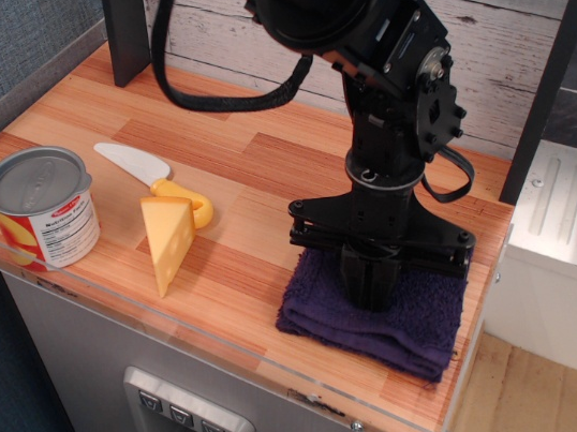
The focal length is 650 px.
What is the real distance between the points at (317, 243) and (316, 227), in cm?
1.0
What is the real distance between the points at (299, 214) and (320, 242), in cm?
2.4
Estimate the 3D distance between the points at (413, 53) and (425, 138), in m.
0.054
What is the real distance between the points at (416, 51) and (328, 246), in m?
0.151
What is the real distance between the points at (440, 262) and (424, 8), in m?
0.162
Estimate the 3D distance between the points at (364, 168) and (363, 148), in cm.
1.2
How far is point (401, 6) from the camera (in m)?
0.250
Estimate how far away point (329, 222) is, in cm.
36.6
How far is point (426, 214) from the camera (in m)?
0.366
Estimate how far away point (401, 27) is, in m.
0.249
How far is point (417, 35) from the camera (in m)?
0.255
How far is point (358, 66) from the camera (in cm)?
24.6
